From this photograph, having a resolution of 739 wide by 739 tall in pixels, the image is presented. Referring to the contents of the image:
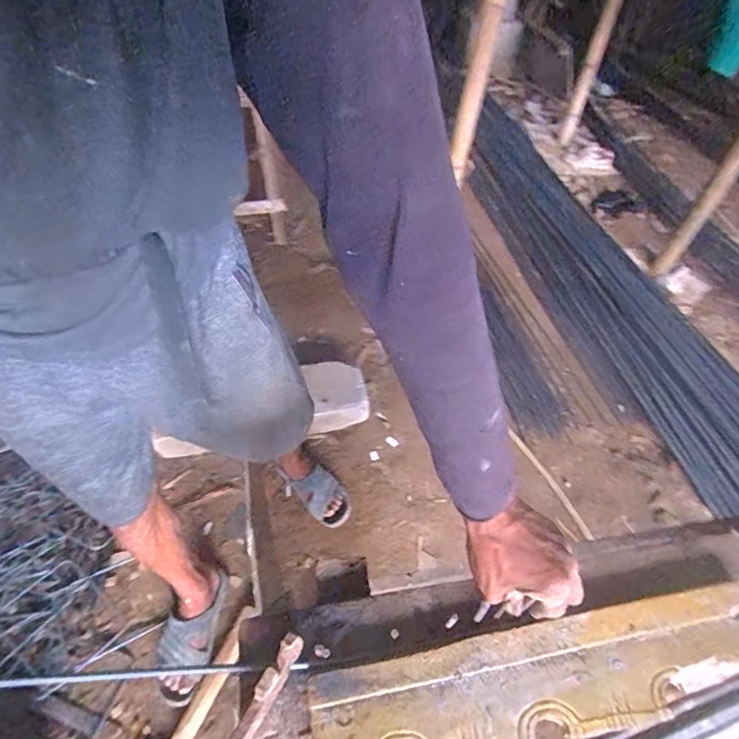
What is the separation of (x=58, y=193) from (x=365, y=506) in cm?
124.8

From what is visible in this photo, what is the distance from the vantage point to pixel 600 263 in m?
2.523

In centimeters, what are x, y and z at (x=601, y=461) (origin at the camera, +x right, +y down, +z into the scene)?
(80.1, 31.8, 161.6)

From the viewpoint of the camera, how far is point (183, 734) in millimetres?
995

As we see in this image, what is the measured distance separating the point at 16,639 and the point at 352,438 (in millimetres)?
939

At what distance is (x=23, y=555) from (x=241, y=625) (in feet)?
1.943

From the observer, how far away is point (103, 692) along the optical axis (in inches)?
41.38

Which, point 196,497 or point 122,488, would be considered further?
point 196,497

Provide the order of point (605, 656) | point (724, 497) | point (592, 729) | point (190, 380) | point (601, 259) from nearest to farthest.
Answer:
point (592, 729), point (605, 656), point (190, 380), point (724, 497), point (601, 259)

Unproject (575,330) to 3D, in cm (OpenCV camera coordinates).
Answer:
(103.8, -19.4, 237.9)

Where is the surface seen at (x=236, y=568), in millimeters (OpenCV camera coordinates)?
(-338, 508, 1232)

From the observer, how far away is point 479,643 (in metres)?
0.422

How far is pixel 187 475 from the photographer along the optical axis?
1418mm

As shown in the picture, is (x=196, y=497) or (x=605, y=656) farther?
(x=196, y=497)

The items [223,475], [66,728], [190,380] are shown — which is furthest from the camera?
[223,475]

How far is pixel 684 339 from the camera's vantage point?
2.081 m

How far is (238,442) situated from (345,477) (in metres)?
0.694

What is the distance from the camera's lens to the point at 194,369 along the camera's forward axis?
24.11 inches

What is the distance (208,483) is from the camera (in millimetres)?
1423

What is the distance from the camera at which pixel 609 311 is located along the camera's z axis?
2344mm

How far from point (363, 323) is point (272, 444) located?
1.136m

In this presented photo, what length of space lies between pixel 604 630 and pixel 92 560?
1258 millimetres
